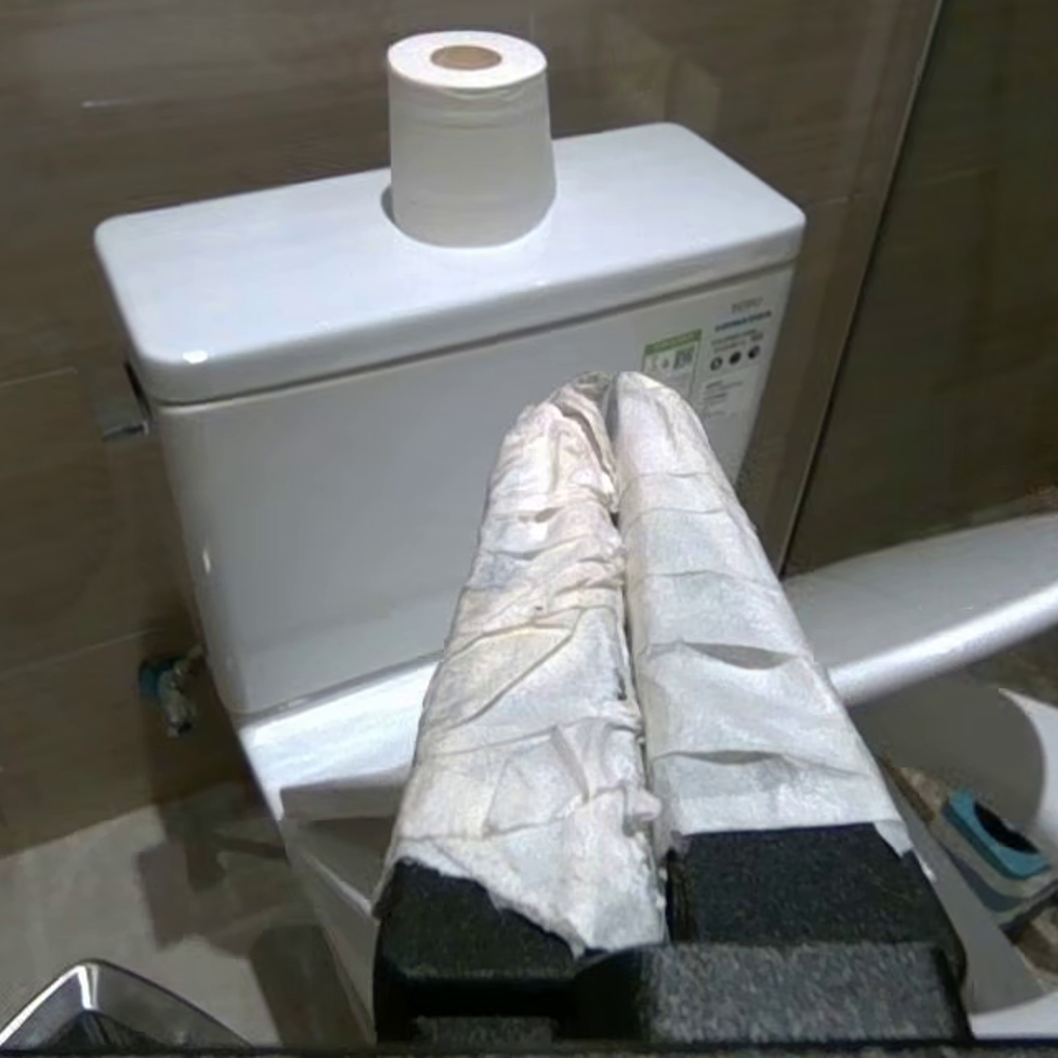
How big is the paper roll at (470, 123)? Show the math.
True size ≈ 11.8 cm
Opposite edges: (470, 31), (472, 244)
Apparent size = √((472 - 470)² + (244 - 31)²) = 213 px
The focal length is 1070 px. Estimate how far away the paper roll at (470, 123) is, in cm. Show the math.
Depth = focal length · true size / apparent size = 1070 · 11.8 / 213 = 59.3 cm
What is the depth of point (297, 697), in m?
0.76
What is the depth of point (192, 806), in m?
1.17
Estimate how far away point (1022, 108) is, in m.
1.00
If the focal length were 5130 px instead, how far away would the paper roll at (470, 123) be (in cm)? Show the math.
Depth = focal length · true size / apparent size = 5130 · 11.8 / 213 = 284.2 cm
